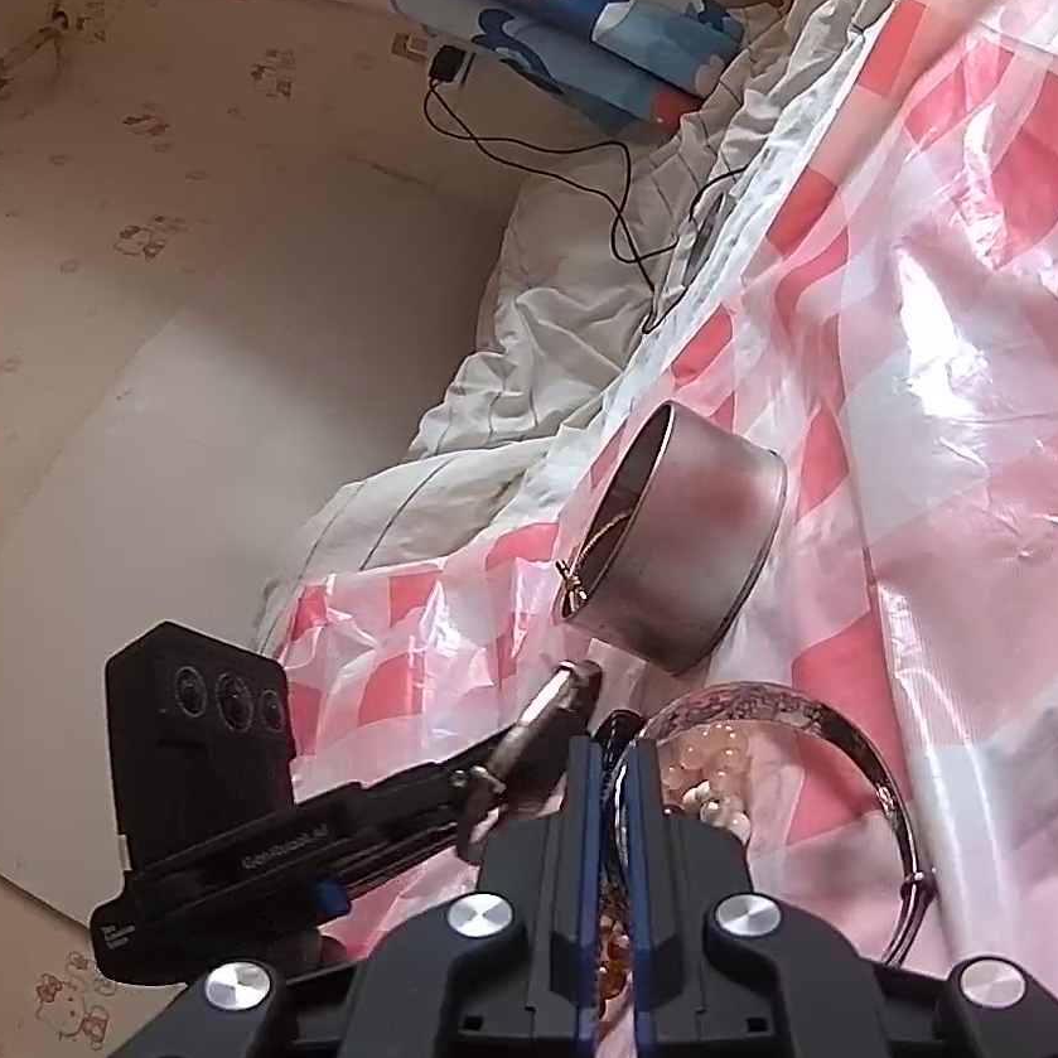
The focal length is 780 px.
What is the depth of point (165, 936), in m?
0.184
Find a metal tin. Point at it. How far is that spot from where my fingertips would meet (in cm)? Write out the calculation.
Where the fingertips would meet: pixel (619, 791), depth ~ 12.9 cm
Metal tin: pixel (675, 546), depth ~ 26.4 cm
Forward = object depth - fingertip depth = 26.4 - 12.9 = 13.5 cm
Right of the fingertips ~ 2.0 cm
Down from the fingertips ~ -4.7 cm
Straight-line distance = sqrt(forward**2 + right**2 + down**2) = sqrt(13.5**2 + 2.0**2 + (-4.7)**2) = 14.4 cm
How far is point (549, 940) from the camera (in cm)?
8.0
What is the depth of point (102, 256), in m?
1.013
